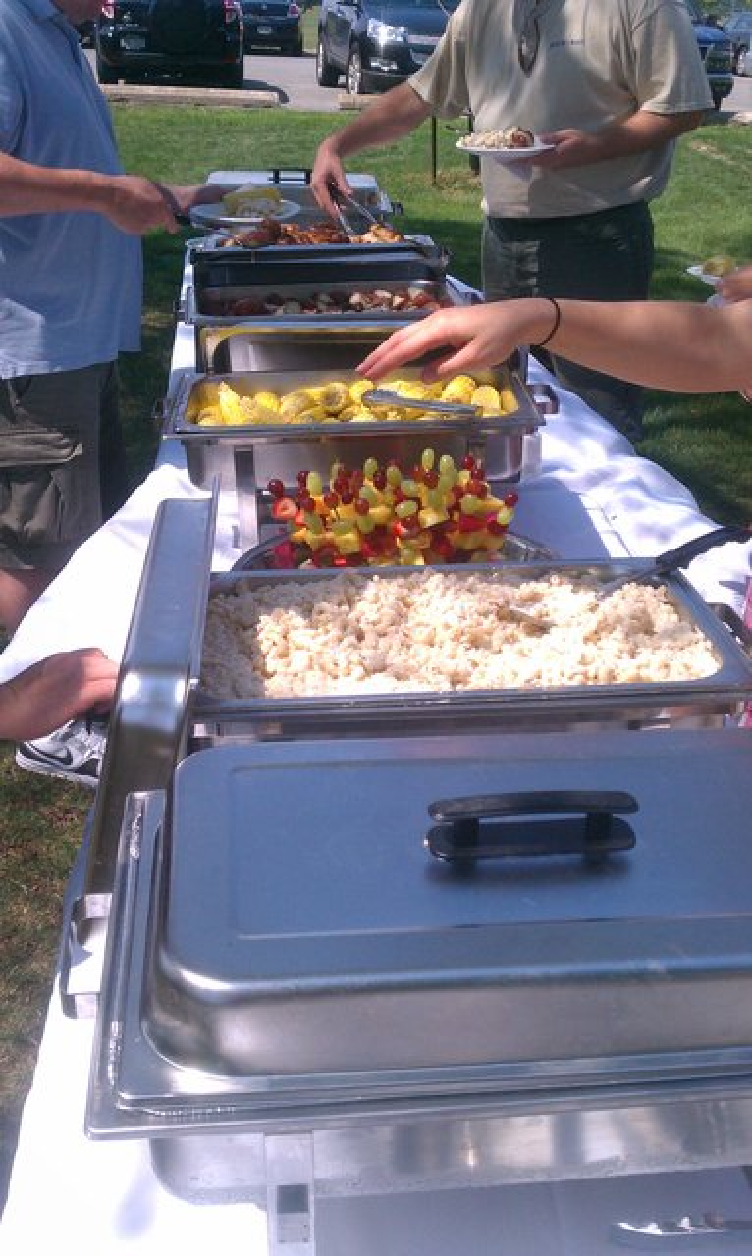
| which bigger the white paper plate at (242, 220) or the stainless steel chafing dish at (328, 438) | the stainless steel chafing dish |
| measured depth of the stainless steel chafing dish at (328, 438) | 285 cm |
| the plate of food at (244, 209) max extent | 25 cm |
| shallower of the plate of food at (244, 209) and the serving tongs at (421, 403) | the serving tongs |
